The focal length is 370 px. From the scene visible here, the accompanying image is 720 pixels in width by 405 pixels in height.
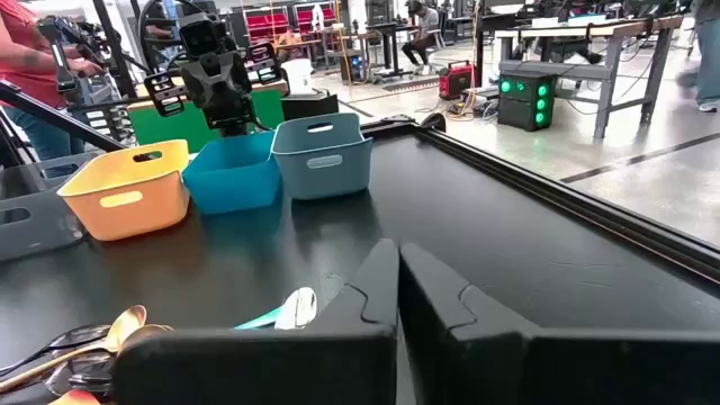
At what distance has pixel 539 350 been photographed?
1.47 inches

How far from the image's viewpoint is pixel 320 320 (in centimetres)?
6.1

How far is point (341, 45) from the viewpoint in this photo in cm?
493.8

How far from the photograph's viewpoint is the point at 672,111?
3.17m

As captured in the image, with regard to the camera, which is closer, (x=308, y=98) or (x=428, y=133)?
(x=428, y=133)

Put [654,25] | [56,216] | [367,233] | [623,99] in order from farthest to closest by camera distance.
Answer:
[623,99], [654,25], [56,216], [367,233]

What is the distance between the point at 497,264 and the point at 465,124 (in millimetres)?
3556

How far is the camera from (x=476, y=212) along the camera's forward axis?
0.44 m

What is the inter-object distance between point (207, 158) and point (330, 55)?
4.89 metres

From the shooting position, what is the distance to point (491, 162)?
1.830ft

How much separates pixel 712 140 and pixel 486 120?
170.5cm

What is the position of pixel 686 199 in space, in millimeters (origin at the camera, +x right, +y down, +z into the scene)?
(1710, -16, 1884)

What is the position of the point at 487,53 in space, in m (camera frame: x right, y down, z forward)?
(1.525, -1.781, 4.320)

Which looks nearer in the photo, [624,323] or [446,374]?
[446,374]

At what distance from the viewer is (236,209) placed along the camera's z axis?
53.6 cm

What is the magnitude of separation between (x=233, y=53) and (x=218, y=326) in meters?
0.39

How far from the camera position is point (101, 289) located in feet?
1.26

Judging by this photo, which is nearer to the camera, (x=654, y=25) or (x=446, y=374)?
(x=446, y=374)

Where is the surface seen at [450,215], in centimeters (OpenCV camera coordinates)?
(11.1, 1.5, 44.5)

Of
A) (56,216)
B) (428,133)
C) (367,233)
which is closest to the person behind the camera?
(367,233)

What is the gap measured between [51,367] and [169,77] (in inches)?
14.87

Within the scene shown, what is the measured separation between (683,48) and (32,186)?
18.903 feet

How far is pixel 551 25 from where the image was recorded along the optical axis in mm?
2975
